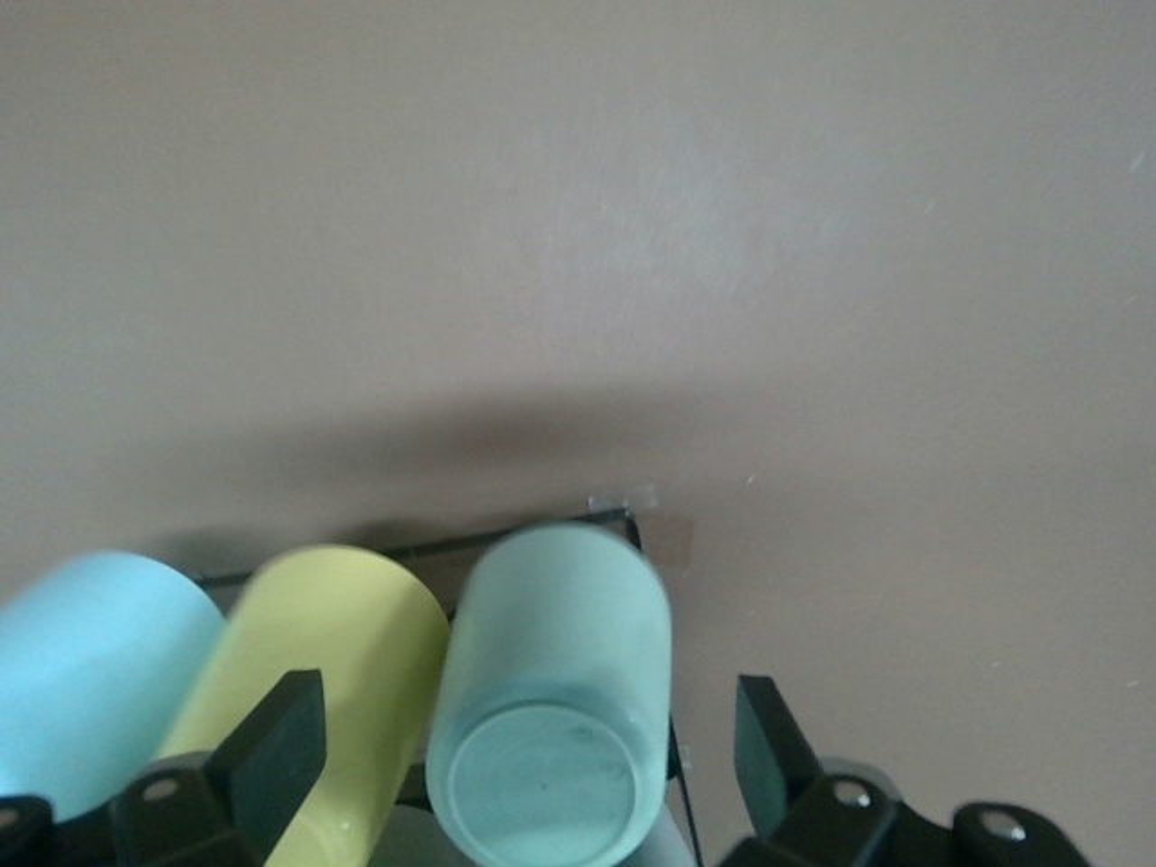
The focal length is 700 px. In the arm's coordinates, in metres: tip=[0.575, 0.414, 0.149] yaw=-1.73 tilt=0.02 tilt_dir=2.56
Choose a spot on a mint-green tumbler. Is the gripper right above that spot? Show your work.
Mint-green tumbler: at (548, 739)
Going straight down, the gripper lands at: (540, 662)
Error right in the image ≈ 0.002 m
Error up in the image ≈ -0.016 m
Image right, in the arm's axes = (cos(yaw), sin(yaw)) = (cos(-1.73), sin(-1.73)) = (-0.159, -0.987)
Image up, in the arm's axes = (-sin(yaw), cos(yaw)) = (0.987, -0.159)
Move = error right × image right + error up × image up = 0.002 × (-0.159, -0.987) + (-0.016) × (0.987, -0.159) = (-0.016, 0.001) m
Goal = tip + move = (0.575, 0.414) + (-0.016, 0.001) = (0.559, 0.415) m
Length of the move = √((-0.016)² + 0.001²) = 0.016 m
Lined up (within 0.02 m)? 0.016 < 0.02, so yes
